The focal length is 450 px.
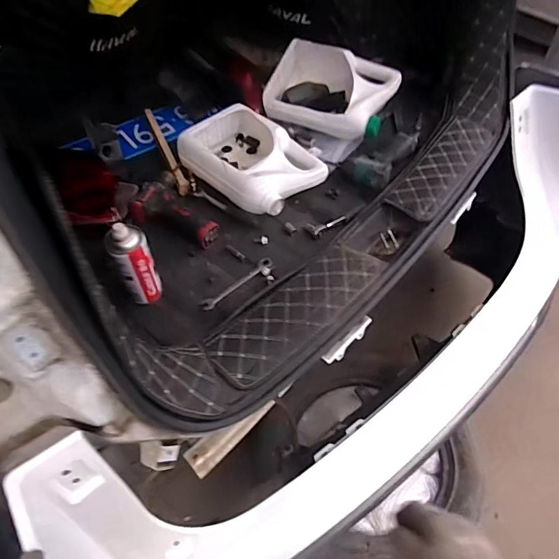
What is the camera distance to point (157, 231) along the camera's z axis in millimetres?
925

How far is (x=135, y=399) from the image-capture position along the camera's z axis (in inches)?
22.71

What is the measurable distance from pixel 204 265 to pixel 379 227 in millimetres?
368

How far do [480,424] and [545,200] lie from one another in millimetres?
729

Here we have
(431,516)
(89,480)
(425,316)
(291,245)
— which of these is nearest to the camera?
(431,516)

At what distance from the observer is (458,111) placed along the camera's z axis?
43.82 inches

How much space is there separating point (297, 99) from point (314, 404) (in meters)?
0.839

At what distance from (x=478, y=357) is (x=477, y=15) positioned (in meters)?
0.785

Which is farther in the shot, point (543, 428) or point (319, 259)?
point (543, 428)

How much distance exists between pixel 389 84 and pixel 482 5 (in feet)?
0.814

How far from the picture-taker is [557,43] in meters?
2.157

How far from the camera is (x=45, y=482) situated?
53.7 centimetres

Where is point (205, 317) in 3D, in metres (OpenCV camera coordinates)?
(-0.135, 0.070, 0.816)

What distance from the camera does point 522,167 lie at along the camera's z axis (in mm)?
1173

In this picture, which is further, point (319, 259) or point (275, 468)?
point (275, 468)

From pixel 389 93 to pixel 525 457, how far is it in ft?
3.786

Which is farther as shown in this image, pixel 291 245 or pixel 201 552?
pixel 291 245

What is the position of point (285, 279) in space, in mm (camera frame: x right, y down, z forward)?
(11, 0, 847)

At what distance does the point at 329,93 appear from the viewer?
1168 millimetres

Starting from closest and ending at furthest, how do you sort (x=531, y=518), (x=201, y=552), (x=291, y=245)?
(x=201, y=552) → (x=291, y=245) → (x=531, y=518)

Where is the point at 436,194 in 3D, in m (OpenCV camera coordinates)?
(0.332, -0.180, 0.951)

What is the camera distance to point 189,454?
818mm

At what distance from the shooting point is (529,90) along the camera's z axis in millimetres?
1099
